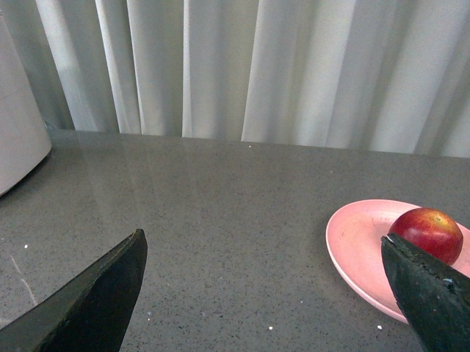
Input: If the photo were rotated 360 degrees, which side would the apple end up on, left or right?
Output: right
Input: Does the apple lie within pixel columns 0 to width / 2?
Output: no
